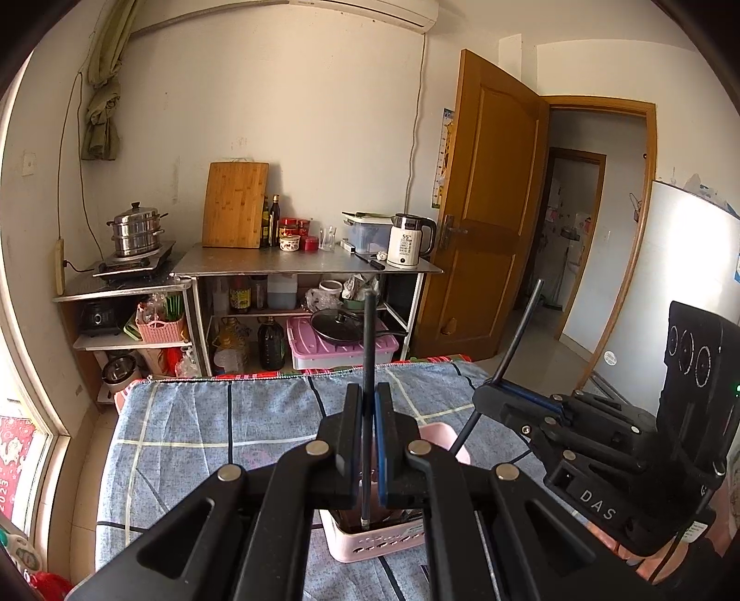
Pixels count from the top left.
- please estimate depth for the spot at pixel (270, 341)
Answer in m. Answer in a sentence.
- It's 1.6 m away.
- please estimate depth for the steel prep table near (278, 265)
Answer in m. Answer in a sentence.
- It's 1.1 m away.
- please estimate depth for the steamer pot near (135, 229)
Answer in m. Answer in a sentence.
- It's 0.9 m away.
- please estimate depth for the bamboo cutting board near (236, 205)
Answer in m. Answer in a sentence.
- It's 1.2 m away.
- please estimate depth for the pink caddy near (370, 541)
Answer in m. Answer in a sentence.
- It's 0.2 m away.
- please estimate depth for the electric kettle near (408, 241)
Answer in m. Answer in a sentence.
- It's 1.2 m away.
